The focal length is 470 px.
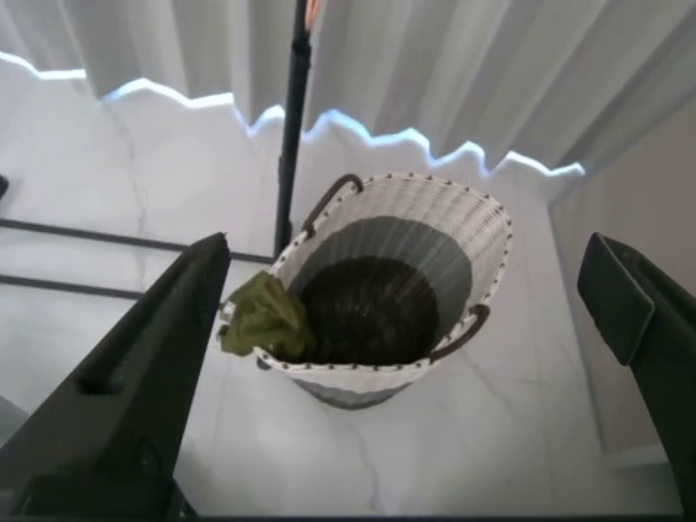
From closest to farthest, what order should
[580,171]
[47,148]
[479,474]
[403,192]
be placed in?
[403,192]
[479,474]
[47,148]
[580,171]

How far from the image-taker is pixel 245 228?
4.165 ft

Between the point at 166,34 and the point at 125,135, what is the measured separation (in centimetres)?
29.8

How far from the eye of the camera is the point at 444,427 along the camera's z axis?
1.11 m

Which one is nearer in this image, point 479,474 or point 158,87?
point 479,474

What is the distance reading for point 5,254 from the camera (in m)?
1.12

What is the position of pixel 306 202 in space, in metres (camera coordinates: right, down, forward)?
(-0.117, -0.168, 1.340)

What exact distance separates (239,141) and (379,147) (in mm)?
425

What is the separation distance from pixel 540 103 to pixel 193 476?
1281 mm

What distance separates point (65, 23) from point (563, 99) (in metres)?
1.36

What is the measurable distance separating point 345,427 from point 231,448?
0.838 feet

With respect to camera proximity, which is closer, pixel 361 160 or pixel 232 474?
pixel 232 474

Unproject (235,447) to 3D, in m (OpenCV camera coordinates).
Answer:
(-0.244, 0.406, 1.026)

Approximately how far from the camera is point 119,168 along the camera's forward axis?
1279mm

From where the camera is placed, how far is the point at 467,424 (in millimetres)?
1123

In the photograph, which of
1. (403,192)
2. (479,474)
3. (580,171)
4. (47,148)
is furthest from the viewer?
(580,171)

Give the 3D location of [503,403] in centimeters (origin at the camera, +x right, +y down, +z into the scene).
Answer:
(39.4, 36.1, 116.1)

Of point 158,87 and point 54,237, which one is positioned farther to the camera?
point 158,87

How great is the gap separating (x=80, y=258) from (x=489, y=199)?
3.140 ft

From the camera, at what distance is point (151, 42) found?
1272 mm

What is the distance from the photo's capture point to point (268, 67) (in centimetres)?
126.0

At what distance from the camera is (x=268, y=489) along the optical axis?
1000mm

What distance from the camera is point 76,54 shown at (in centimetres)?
132.8
